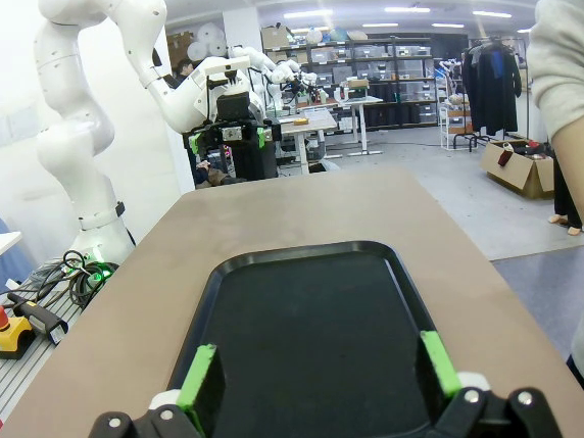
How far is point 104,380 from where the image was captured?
1.101ft

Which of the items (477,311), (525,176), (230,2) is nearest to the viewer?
(477,311)

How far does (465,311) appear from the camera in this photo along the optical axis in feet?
1.162

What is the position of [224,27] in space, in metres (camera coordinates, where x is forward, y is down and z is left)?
(5.573, -3.200, 1.108)

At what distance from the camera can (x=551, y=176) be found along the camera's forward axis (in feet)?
8.698

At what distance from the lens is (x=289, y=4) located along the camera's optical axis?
5226 mm

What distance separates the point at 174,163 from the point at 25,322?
1357 millimetres

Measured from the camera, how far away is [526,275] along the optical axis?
1.836 meters

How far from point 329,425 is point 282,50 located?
6016 millimetres

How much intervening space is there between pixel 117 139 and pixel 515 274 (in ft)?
7.598

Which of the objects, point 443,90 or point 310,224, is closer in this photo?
point 310,224

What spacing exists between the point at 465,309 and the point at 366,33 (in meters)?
5.943

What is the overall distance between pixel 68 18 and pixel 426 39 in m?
5.942

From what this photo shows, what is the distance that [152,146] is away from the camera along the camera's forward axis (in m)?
1.816

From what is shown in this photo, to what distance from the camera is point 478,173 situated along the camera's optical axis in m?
3.520

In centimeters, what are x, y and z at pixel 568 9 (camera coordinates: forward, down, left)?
(23.8, -20.0, -26.2)

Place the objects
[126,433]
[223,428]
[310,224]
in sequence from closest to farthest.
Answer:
[126,433] < [223,428] < [310,224]

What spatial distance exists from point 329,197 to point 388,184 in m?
0.136

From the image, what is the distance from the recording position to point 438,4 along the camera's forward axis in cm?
510.0

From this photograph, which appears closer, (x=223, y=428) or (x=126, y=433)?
(x=126, y=433)

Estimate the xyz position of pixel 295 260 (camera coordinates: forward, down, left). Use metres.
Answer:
(0.522, 0.059, -0.005)

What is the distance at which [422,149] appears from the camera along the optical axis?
15.446 ft

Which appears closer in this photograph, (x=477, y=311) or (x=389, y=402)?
(x=389, y=402)
